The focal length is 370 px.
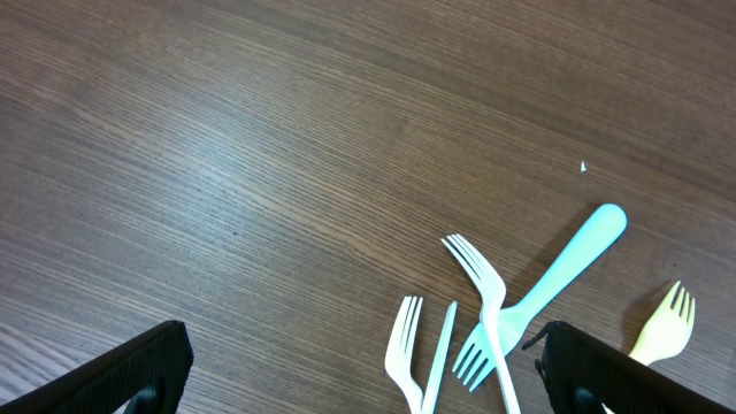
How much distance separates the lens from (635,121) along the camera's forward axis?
276 millimetres

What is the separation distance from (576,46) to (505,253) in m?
0.174

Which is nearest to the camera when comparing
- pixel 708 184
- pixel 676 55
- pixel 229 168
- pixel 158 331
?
pixel 158 331

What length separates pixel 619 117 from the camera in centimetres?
27.5

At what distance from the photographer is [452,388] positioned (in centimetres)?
22.7

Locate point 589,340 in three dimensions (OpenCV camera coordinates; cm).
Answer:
(4.7, 2.8, 7.9)

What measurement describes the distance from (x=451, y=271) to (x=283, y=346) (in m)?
0.114

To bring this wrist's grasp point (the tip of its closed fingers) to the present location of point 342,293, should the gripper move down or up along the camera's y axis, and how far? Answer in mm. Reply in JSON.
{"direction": "down", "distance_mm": 20}

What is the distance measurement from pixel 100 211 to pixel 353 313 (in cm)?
17.1

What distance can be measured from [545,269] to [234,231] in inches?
8.06

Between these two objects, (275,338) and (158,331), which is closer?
(158,331)

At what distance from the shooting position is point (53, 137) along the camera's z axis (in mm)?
239

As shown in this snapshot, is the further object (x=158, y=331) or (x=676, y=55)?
(x=676, y=55)

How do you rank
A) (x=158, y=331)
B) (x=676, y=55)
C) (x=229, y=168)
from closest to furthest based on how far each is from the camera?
1. (x=158, y=331)
2. (x=229, y=168)
3. (x=676, y=55)

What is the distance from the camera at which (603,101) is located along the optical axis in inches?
10.90

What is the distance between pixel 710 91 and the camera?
28.6 centimetres

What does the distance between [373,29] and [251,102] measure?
0.105 metres

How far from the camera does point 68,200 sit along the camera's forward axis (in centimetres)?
23.2

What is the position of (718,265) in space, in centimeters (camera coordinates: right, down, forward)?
(24.3, 4.0, 25.7)

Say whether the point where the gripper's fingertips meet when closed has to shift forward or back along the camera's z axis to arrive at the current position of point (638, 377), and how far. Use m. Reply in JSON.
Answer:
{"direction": "back", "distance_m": 0.031}

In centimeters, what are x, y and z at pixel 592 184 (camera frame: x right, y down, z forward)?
(15.8, -1.7, 26.2)

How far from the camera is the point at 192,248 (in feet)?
0.760

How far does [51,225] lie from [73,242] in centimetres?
1.7

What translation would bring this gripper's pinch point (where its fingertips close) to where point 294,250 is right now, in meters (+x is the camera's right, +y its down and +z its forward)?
(-0.046, -0.007, 0.141)

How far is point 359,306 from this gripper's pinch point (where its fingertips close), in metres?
0.140

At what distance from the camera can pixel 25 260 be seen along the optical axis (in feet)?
0.731
